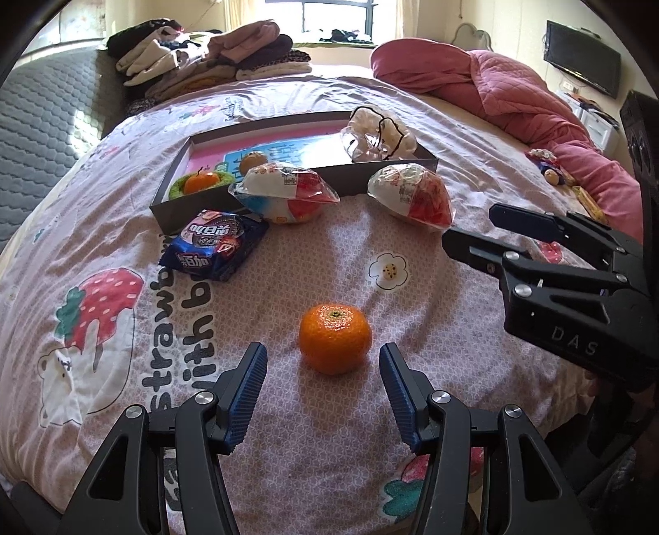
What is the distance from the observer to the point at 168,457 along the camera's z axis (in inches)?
3.89

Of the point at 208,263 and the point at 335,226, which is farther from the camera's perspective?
the point at 335,226

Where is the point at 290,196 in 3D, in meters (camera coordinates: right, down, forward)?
(-0.025, -0.062, 0.173)

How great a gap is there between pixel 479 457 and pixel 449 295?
11.5cm

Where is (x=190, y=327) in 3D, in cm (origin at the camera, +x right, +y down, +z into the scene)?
(-9.0, 3.1, 15.2)

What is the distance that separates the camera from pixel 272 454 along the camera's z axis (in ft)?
0.364

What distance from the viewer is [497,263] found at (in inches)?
3.98

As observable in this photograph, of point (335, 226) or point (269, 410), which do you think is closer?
point (269, 410)

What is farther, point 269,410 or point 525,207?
point 525,207

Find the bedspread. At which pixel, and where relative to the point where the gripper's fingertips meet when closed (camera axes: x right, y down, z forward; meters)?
(364, 425), offset (0.020, 0.040, -0.014)

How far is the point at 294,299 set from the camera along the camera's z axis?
0.168m

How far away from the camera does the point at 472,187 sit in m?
0.267

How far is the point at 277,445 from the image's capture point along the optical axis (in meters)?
0.114

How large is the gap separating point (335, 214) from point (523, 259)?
6.22 inches

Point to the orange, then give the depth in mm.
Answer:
[335, 338], 125 mm

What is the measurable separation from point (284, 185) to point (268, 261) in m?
0.057

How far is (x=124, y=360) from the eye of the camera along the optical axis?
12.8 centimetres

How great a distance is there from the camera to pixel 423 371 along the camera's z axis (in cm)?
13.7

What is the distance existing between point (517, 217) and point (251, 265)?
0.197 m
